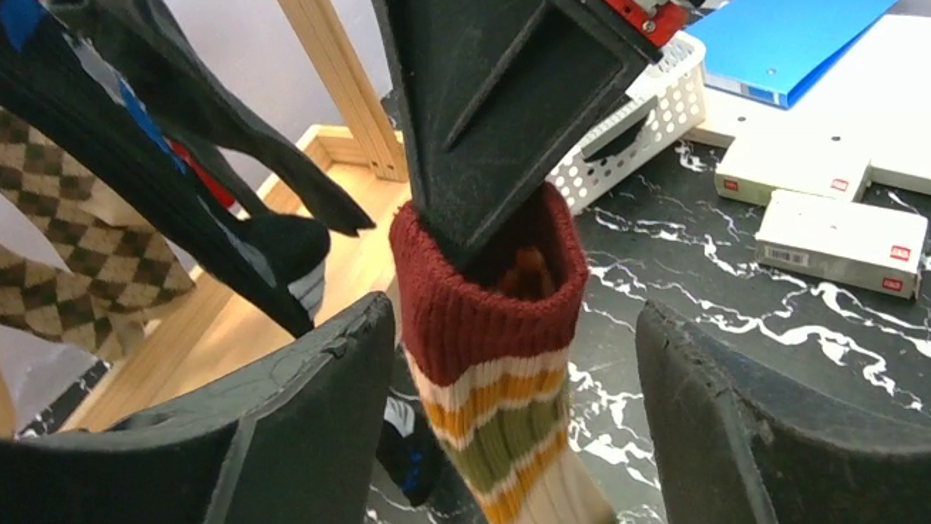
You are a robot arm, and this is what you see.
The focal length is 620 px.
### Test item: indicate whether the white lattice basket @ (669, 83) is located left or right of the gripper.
right

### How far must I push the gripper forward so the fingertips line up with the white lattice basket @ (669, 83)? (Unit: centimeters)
35.7 cm

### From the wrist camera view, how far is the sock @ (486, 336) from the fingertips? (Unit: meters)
0.010 m

